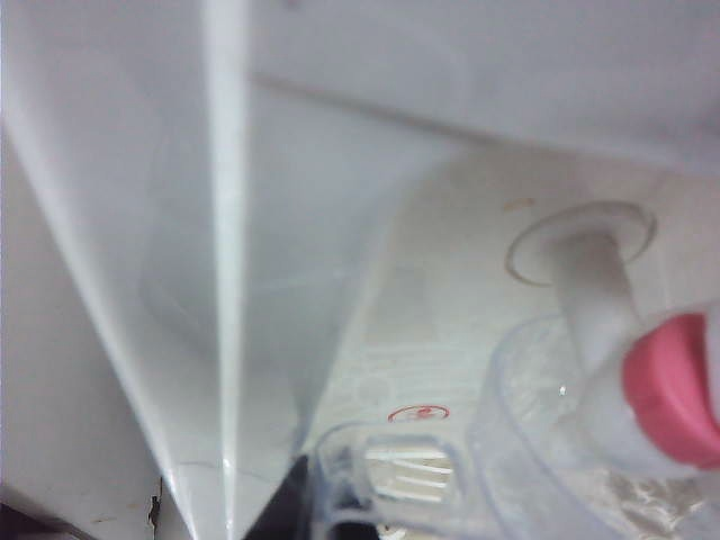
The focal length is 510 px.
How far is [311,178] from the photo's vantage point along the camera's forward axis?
12.5 centimetres

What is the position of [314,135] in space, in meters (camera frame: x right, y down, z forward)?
(-0.013, -0.031, 0.116)

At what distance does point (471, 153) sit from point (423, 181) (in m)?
0.013

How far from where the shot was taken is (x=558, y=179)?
0.402 ft

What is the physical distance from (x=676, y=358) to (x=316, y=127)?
0.275 ft

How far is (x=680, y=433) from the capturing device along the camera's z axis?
0.082 m

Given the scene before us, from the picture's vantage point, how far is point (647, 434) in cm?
8.8

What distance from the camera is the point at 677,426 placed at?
0.270ft

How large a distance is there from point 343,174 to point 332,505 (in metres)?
0.074

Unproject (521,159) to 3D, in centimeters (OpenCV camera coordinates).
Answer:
(3.5, -2.6, 11.9)

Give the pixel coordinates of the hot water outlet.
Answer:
(675, 388)

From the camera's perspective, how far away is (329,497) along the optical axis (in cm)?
8.3

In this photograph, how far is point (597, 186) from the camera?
124 millimetres

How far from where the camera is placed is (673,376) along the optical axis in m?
0.084
